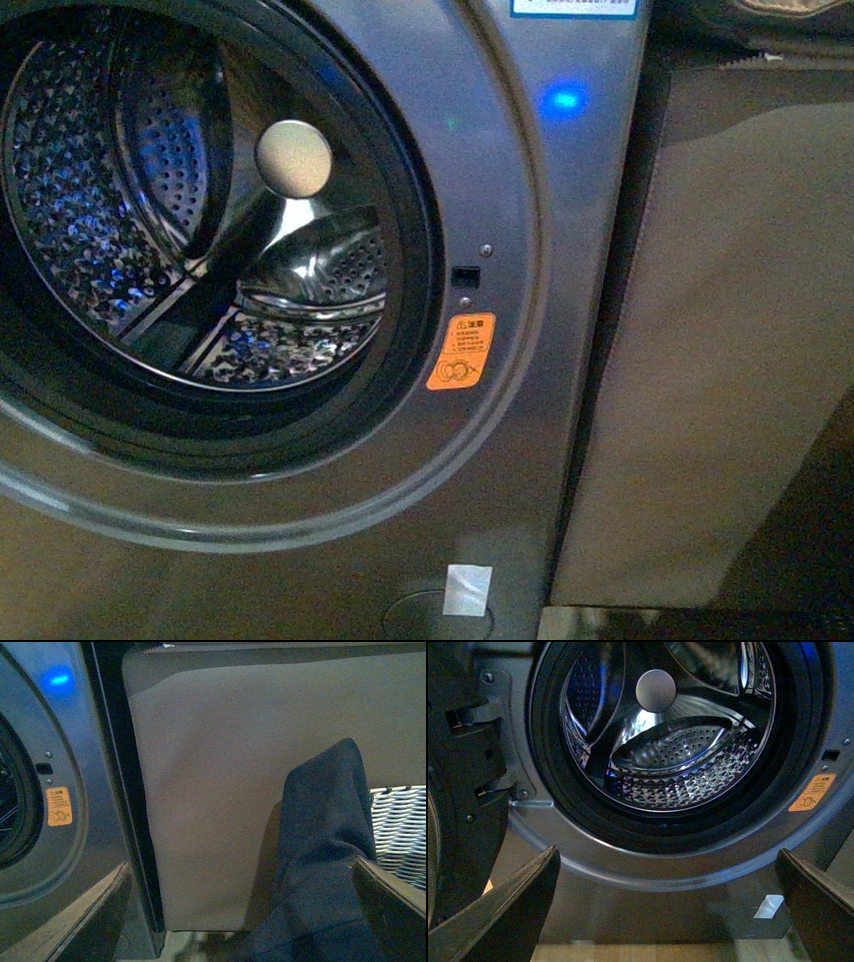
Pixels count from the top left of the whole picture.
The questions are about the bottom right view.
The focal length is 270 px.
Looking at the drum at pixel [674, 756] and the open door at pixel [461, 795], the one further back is the drum.
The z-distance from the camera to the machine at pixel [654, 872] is 45.9 centimeters.
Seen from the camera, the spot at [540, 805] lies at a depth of 37.5 centimeters.
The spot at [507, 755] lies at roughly 32.9 centimeters from the camera.
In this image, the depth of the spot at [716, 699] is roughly 74.0 centimeters.
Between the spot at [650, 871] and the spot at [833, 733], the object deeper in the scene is the spot at [650, 871].
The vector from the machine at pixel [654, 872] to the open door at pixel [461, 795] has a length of 30.7 centimeters.
